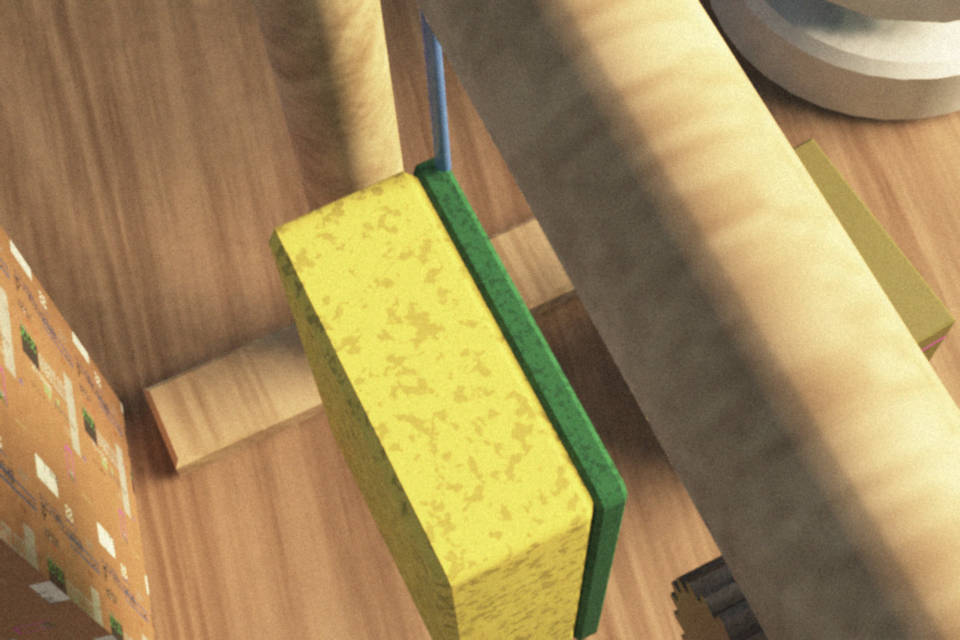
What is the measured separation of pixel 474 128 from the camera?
1.860ft

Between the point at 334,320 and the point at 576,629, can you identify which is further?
the point at 576,629

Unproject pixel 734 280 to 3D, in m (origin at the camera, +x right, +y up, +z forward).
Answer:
(0.024, 0.004, 0.151)

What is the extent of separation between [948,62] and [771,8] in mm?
62

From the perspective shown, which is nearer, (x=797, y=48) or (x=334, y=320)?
(x=334, y=320)

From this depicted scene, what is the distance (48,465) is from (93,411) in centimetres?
7.6

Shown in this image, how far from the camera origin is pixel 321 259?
0.929 ft

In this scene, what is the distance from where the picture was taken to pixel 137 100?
575 millimetres

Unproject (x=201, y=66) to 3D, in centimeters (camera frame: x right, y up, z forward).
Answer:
(-10.2, 9.2, 57.9)

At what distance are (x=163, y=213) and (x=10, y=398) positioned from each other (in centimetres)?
18.9

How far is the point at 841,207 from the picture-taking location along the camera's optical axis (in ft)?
1.54

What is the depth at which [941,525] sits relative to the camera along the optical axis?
0.464 ft

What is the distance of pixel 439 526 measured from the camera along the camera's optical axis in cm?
26.4

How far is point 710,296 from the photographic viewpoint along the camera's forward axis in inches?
5.98

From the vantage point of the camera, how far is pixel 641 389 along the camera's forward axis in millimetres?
159

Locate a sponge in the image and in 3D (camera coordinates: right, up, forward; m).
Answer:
(453, 412), at (-0.005, -0.016, 0.271)

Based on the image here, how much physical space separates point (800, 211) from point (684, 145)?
13 mm

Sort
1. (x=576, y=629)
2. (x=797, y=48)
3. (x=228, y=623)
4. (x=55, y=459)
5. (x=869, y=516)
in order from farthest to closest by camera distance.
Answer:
(x=797, y=48) → (x=228, y=623) → (x=55, y=459) → (x=576, y=629) → (x=869, y=516)
